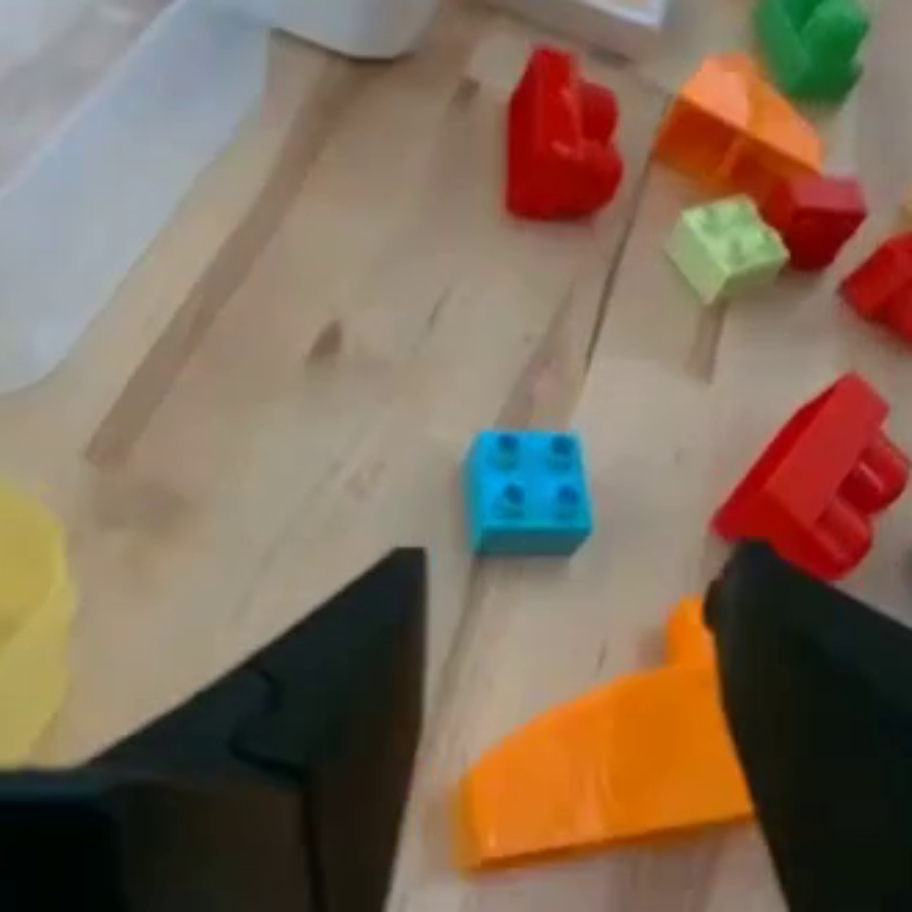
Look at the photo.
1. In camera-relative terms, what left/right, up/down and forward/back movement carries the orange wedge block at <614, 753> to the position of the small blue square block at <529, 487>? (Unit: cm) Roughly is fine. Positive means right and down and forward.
-2, -6, +5
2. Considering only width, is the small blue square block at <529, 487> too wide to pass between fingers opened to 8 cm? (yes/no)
no
